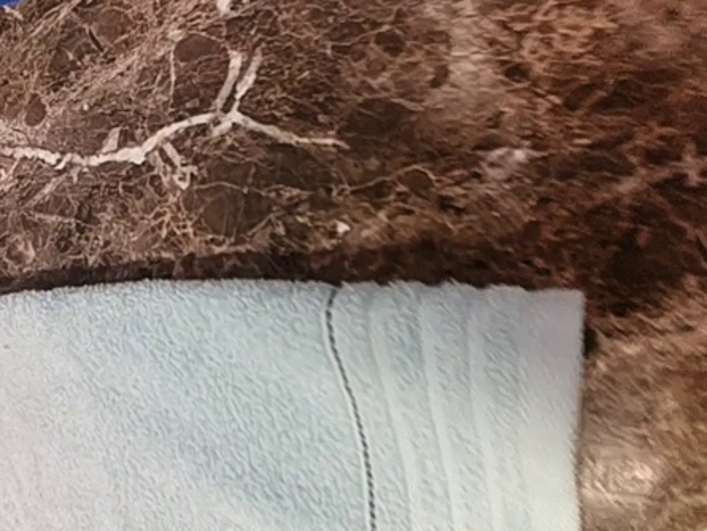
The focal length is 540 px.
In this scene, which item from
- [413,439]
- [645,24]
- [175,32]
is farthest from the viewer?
[175,32]

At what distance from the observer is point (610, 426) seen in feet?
0.49

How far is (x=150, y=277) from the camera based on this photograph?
8.09 inches

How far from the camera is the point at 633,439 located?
0.15 m

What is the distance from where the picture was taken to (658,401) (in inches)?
5.71

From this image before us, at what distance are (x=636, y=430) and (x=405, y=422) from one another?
7.4 centimetres

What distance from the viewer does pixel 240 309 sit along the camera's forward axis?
18.5 centimetres

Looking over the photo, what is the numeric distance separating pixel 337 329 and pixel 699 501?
13.5 centimetres

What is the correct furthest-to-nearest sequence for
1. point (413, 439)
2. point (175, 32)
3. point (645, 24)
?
point (175, 32), point (413, 439), point (645, 24)

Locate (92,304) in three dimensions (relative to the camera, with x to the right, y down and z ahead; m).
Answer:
(-0.112, 0.016, 0.215)

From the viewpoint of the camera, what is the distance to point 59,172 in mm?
220

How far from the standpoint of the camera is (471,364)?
0.16m

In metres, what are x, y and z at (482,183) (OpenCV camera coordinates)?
(0.039, -0.025, 0.159)

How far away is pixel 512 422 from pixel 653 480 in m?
0.05

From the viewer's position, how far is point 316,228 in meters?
0.18

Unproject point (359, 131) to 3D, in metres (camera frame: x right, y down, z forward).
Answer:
(0.002, -0.043, 0.171)

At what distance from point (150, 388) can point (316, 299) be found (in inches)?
3.35

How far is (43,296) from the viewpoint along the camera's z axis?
226mm

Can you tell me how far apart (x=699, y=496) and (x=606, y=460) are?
37 mm

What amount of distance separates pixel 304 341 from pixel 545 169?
94 mm

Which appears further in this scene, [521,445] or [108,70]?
[108,70]

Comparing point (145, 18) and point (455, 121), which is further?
point (145, 18)

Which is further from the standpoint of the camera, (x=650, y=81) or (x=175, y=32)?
(x=175, y=32)
